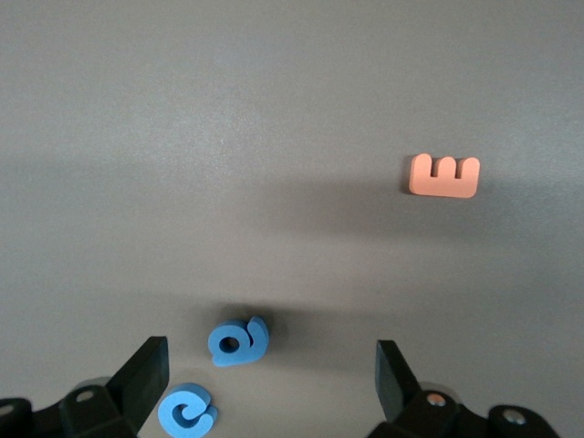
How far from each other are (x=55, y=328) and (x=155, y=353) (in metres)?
0.115

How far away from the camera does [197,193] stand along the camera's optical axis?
0.631 ft

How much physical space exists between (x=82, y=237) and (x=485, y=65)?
0.234 m

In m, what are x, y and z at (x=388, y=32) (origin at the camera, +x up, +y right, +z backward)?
(0.095, 0.047, -0.175)

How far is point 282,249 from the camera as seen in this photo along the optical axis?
0.194 meters

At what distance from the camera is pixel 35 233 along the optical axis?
20.1cm

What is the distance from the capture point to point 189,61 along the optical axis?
7.19 inches

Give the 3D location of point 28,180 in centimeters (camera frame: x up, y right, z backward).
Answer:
(2.4, -15.0, -19.7)

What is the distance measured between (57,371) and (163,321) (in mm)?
76

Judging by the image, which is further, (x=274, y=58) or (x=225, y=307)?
(x=225, y=307)

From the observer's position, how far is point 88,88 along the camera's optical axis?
0.616ft

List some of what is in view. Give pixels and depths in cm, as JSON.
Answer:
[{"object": "blue letter", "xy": [237, 339], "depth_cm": 19.5}]

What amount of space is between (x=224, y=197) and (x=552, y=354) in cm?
19.9

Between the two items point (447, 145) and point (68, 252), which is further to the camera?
point (68, 252)

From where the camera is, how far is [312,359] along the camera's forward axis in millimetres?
202

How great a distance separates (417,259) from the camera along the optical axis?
0.623ft

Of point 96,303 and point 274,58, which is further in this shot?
point 96,303

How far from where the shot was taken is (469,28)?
17.2 centimetres
